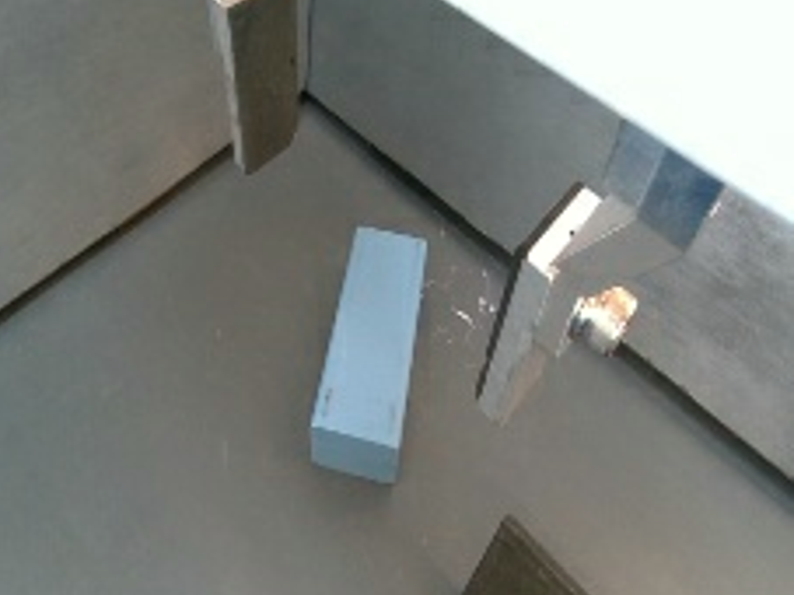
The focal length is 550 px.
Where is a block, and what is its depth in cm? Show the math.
Pixel: (365, 351)
Edge pixels: (329, 348), (412, 360)
Apparent size = √((412 − 329)² + (360 − 348)²) = 84 px
Physical size ≈ 3.9 cm
Depth = focal length × physical size ÷ apparent size = 550 × 3.9 ÷ 84 = 25.5 cm
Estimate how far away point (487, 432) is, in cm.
27.1
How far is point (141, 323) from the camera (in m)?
0.301
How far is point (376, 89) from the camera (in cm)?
36.1
